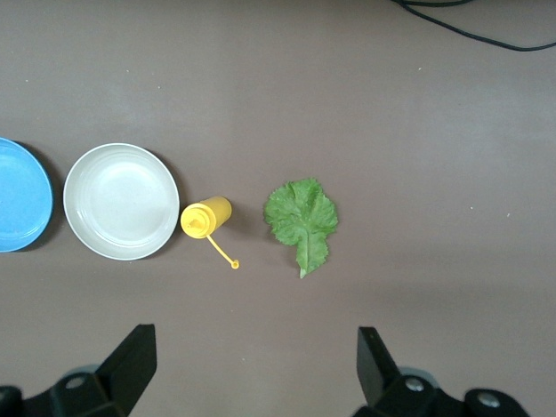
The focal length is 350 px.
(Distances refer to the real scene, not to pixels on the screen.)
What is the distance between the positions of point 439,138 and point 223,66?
0.377 m

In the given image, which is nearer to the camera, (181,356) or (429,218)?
(429,218)

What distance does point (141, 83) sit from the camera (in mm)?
577

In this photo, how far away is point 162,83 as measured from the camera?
0.575 m

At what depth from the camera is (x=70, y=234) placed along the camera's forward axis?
0.617 m

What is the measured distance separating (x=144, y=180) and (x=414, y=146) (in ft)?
1.513

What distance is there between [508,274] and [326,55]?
19.27 inches

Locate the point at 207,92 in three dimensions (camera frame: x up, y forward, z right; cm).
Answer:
(19.3, 57.4, -11.7)

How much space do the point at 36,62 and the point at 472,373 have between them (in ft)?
3.084

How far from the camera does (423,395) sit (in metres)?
0.098

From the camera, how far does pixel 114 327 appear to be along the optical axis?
63.6cm

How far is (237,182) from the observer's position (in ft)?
1.944

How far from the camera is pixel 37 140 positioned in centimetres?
59.7

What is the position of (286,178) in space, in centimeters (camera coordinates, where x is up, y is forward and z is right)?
(5.2, 58.8, 1.4)

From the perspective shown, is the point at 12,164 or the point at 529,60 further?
the point at 12,164

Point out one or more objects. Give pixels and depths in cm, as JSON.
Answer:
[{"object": "green lettuce leaf", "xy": [302, 216], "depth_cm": 57.9}, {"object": "beige plate", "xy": [121, 201], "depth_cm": 60.0}, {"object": "yellow squeeze bottle", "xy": [206, 216], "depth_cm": 44.9}]

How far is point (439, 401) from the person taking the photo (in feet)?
0.328
